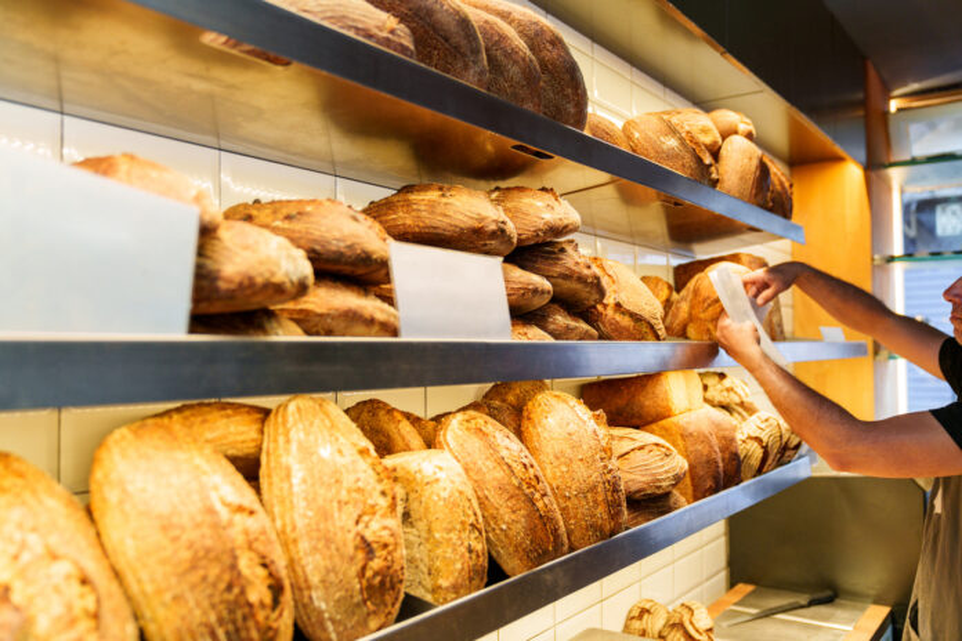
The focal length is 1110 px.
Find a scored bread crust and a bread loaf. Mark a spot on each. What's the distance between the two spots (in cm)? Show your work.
Scored bread crust: pixel (506, 492), depth: about 199.2 cm
Bread loaf: pixel (324, 235), depth: about 174.8 cm
Offset across the image: about 53.0 cm
Depth offset = 199.2 - 174.8 = 24.4 cm
Straight-line distance = sqrt(offset across the image^2 + depth offset^2) = sqrt(53.0^2 + 24.4^2) = 58.3 cm
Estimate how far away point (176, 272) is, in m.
1.483
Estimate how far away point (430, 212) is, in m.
2.031
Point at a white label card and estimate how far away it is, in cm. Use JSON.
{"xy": [448, 293], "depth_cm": 187.1}
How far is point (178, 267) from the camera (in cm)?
148.4
